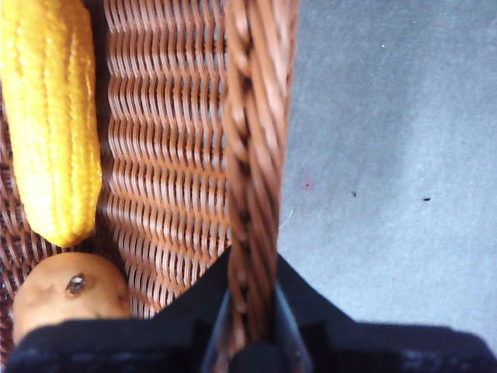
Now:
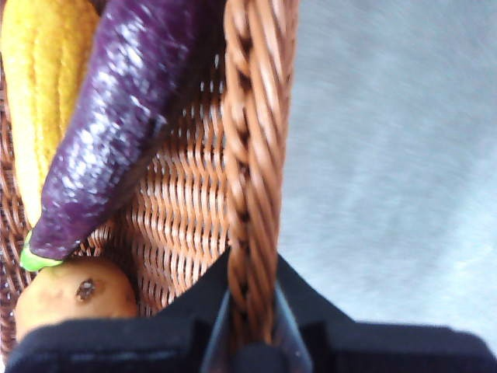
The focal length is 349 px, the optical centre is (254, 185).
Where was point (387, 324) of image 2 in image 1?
on the gripper
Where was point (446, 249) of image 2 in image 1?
hidden
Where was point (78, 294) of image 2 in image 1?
moved
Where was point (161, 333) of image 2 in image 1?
on the gripper
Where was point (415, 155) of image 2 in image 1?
hidden
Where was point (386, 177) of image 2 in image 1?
hidden
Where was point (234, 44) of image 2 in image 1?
moved
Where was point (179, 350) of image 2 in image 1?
on the gripper
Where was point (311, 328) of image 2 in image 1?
on the gripper
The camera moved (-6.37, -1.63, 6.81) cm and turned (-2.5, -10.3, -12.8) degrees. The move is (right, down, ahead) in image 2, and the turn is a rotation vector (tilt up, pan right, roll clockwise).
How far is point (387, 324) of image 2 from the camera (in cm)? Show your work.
In image 1: it moves with the camera, so can't triangulate
Depth ≈ 5.9 cm
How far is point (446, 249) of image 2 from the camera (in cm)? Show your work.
In image 1: hidden, so can't triangulate
Depth ≈ 22.2 cm
